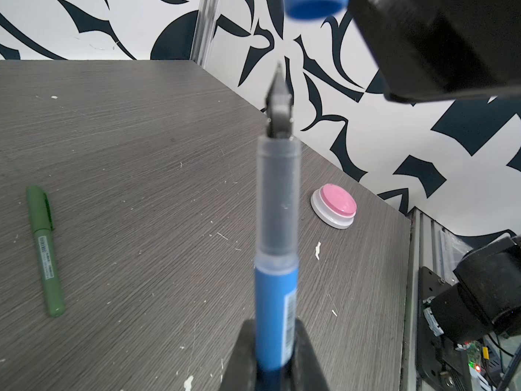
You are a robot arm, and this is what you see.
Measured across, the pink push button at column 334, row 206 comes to 80 millimetres.
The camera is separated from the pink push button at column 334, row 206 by 431 millimetres.
